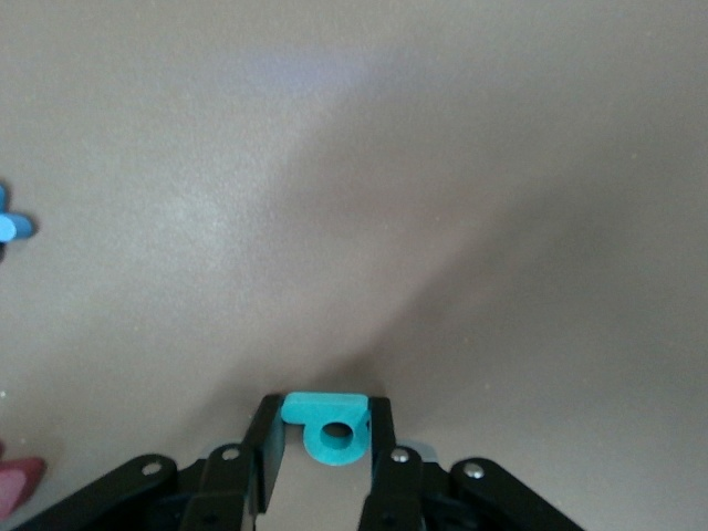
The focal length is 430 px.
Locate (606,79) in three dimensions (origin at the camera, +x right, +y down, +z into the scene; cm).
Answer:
(8.2, -6.2, 13.9)

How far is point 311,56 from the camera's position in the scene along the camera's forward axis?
0.138 m

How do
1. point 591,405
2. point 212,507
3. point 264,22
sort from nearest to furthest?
point 212,507 → point 264,22 → point 591,405

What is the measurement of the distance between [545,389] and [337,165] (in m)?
0.110

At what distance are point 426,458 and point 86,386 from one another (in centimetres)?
12.8

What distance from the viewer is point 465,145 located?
142 mm

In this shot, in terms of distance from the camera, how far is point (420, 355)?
154 mm

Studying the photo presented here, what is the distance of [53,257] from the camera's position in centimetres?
14.8

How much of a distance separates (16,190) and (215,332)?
0.269ft

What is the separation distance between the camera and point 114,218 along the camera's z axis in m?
0.146

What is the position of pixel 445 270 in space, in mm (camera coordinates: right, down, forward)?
(31, 1, 149)

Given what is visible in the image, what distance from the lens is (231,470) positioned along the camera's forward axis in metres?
0.111

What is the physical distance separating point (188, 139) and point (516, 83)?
110 mm

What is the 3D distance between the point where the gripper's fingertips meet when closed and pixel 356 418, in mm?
24

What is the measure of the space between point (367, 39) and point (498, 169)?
0.060m

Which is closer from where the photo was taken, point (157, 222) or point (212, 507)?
point (212, 507)

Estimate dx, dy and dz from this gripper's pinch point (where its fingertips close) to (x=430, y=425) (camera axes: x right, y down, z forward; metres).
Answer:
(0.038, -0.001, -0.006)

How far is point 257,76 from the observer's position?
13.9 cm

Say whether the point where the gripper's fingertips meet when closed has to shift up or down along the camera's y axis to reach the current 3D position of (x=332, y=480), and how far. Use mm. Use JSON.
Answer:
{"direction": "down", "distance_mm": 21}

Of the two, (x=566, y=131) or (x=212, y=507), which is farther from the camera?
(x=566, y=131)

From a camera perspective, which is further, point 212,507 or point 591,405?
point 591,405

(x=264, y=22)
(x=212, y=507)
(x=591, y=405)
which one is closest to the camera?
(x=212, y=507)

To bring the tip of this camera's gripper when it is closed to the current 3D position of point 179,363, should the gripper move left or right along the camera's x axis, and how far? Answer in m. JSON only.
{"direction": "left", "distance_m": 0.053}

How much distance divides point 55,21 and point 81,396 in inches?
5.04

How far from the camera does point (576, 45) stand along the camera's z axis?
0.138 meters

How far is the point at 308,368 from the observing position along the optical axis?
0.506 ft

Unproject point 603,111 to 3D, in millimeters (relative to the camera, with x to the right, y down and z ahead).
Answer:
(82, -52, 141)
